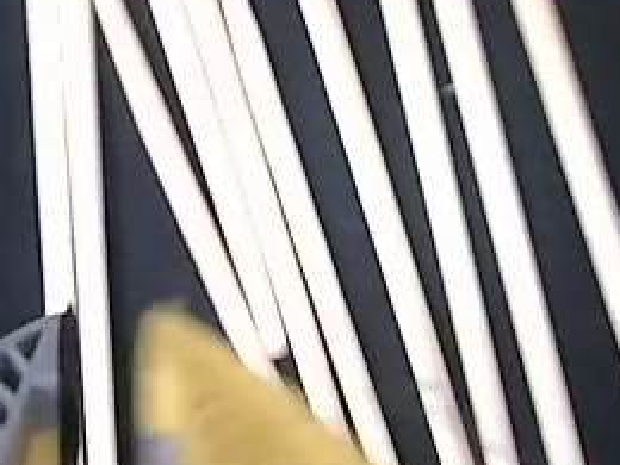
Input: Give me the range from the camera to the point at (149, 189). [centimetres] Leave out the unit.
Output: 18.7
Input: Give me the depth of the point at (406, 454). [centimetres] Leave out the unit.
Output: 20.5
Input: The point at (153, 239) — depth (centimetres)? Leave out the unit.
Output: 18.9
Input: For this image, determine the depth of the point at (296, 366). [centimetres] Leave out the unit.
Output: 19.8
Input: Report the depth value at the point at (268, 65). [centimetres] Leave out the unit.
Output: 18.1
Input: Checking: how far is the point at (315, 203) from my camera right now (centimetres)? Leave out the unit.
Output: 19.0
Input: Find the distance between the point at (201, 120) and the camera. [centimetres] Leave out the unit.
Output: 18.3
